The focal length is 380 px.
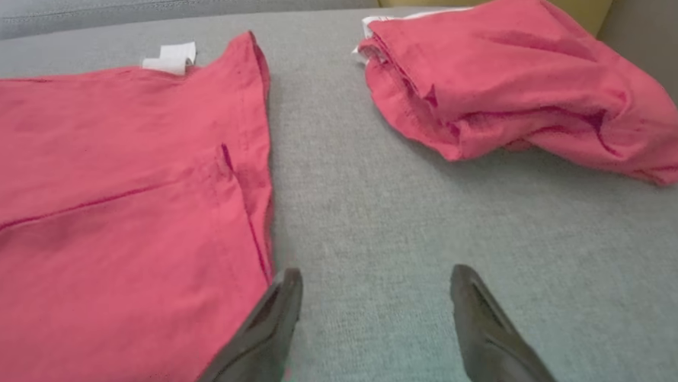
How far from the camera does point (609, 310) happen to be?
0.147 meters

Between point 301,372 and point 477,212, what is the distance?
0.375 feet

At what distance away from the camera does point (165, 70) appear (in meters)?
0.265

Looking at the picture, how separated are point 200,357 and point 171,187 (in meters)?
0.083

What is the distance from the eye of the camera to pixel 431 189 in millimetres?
196

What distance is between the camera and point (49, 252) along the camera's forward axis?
16.7cm

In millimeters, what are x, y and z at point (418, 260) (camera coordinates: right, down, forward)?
(36, 31, 167)

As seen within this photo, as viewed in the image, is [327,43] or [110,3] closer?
[327,43]

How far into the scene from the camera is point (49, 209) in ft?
0.575

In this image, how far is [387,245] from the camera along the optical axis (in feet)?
0.565

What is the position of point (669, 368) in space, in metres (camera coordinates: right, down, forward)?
(0.132, 0.069, 0.128)

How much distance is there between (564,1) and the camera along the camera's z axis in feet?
1.725

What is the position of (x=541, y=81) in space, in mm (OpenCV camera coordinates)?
(99, -53, 185)

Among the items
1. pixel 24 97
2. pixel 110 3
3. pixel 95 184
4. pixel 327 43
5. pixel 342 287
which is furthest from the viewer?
pixel 110 3

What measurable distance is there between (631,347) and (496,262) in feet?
0.208

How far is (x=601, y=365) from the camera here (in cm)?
13.0

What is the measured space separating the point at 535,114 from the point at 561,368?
11.9cm

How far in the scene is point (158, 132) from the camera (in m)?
0.226

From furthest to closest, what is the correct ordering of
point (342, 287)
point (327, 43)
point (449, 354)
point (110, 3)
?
point (110, 3)
point (327, 43)
point (342, 287)
point (449, 354)

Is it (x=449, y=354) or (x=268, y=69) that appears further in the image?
(x=268, y=69)

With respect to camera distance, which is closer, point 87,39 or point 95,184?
point 95,184

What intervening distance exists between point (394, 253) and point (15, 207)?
0.178m

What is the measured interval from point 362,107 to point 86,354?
0.192 meters
